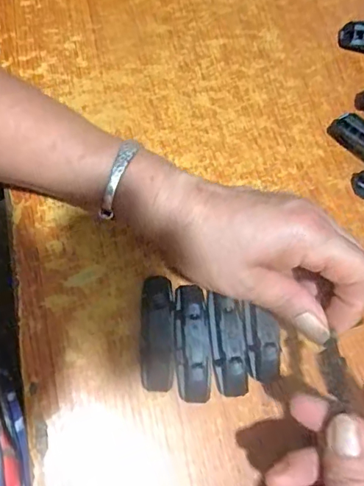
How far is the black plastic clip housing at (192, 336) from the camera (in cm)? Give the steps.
Edge pixels: (190, 285), (194, 403)
Physical size ≈ 7.9 cm
Size in pixels = √((194 − 190)² + (403 − 285)²) = 118 px
Focal length ≈ 460 px
Depth = focal length × physical size ÷ size in pixels = 460 × 7.9 ÷ 118 = 30.8 cm
